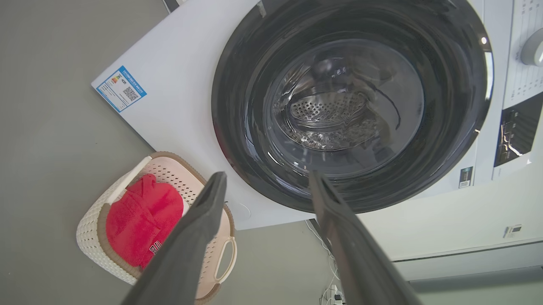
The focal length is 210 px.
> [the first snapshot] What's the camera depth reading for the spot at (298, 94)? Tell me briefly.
Estimated at 42.5 centimeters.
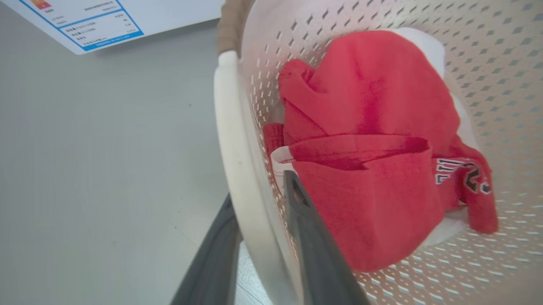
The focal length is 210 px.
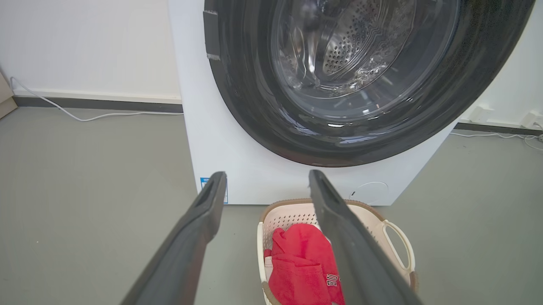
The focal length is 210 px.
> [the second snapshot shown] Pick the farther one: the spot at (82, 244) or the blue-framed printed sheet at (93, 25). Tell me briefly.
The spot at (82, 244), by depth.
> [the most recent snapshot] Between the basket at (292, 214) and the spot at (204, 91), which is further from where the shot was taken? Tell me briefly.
The basket at (292, 214), I'd say.
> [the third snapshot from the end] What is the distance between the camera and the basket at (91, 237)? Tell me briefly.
Close to 29.9 centimeters.
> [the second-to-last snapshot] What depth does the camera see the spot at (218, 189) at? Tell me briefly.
It's roughly 24.6 centimeters from the lens.
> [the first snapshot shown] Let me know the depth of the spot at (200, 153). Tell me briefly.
Its depth is about 53.0 centimeters.
